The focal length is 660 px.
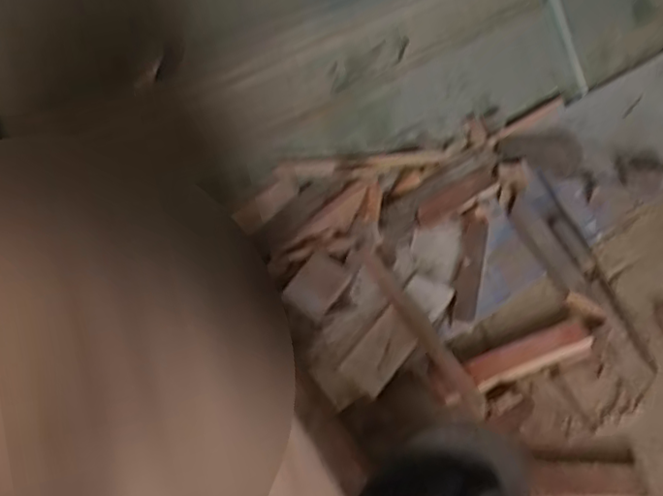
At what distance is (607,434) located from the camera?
72.3cm

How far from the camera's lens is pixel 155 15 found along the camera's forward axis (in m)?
0.805

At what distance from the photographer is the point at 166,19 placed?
0.817 meters

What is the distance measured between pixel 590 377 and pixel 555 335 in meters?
0.063

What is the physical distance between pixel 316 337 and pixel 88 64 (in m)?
0.508

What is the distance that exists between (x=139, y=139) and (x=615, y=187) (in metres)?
0.736

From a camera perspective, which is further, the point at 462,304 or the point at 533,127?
the point at 533,127

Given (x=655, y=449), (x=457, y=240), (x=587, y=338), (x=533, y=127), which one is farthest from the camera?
(x=533, y=127)

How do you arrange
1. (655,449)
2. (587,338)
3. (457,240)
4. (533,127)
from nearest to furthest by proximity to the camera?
(655,449)
(587,338)
(457,240)
(533,127)

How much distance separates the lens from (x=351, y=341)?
2.651 feet

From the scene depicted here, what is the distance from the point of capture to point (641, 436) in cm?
71.9

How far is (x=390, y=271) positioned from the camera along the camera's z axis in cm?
87.9

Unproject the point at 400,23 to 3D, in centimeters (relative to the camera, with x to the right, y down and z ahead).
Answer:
(10.4, -33.6, 98.8)

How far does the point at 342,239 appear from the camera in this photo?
907 mm

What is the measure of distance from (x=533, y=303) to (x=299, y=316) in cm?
29.5

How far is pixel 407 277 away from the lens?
0.874 meters

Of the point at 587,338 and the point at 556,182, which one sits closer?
the point at 587,338

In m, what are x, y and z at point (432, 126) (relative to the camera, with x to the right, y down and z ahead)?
(0.154, -0.184, 1.002)

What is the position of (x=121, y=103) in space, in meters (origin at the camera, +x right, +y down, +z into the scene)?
(-0.321, -0.222, 1.009)

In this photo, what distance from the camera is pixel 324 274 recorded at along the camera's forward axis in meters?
0.867

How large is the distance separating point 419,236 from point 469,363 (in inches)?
8.10

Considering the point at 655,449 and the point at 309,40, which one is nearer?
the point at 655,449

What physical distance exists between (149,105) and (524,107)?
585mm
